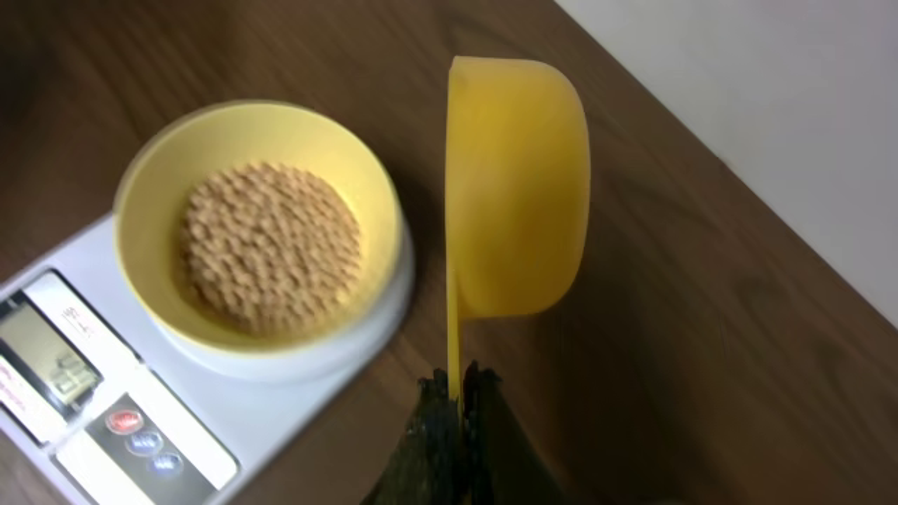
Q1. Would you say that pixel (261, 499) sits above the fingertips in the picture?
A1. No.

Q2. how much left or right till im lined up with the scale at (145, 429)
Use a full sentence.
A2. Measured sideways from the fingers, the position of the scale at (145, 429) is 14.8 cm to the left.

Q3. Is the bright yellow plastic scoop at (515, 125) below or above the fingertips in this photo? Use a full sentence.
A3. The bright yellow plastic scoop at (515, 125) appears above the fingertips in the photo.

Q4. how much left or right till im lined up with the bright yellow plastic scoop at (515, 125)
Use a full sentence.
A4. Measured sideways from the fingers, the position of the bright yellow plastic scoop at (515, 125) is 1.5 cm to the right.

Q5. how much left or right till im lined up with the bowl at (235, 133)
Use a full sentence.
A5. Measured sideways from the fingers, the position of the bowl at (235, 133) is 10.4 cm to the left.

